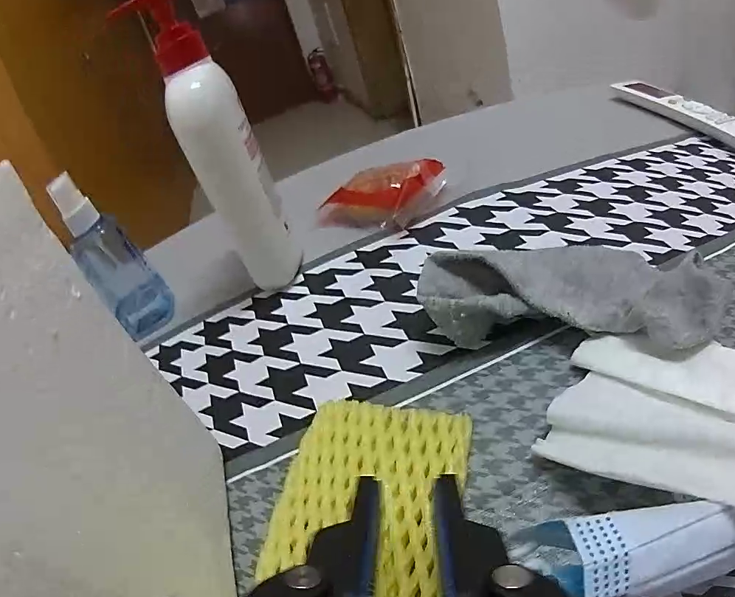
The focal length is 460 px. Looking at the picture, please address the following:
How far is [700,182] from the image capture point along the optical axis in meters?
0.26

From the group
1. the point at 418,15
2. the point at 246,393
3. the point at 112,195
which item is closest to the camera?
the point at 246,393

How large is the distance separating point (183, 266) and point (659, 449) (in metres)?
0.35

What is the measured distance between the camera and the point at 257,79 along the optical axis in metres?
3.30

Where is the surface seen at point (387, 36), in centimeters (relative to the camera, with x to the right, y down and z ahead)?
(8.0, -154.1, 233.9)

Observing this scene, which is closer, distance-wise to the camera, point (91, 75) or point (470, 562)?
point (470, 562)

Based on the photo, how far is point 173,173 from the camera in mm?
2363

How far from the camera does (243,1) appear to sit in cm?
288.8

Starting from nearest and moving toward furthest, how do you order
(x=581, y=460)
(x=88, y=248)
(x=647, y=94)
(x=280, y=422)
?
1. (x=581, y=460)
2. (x=280, y=422)
3. (x=88, y=248)
4. (x=647, y=94)

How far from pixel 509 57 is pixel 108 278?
1.23m

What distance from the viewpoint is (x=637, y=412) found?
0.14 m

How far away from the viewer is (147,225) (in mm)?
1658

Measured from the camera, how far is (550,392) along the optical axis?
0.18 metres

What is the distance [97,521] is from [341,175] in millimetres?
335

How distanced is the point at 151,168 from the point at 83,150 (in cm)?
77.8

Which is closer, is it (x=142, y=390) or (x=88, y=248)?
(x=142, y=390)

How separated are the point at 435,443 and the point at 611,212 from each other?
0.651 feet

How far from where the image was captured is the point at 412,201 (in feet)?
0.94

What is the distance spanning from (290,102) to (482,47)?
261.9cm

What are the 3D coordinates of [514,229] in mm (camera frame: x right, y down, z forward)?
(89, -44, 268)

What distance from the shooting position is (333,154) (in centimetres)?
247.1

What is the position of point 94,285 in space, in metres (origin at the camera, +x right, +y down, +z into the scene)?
(-0.185, -0.016, 0.269)

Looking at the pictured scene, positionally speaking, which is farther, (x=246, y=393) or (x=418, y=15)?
(x=418, y=15)
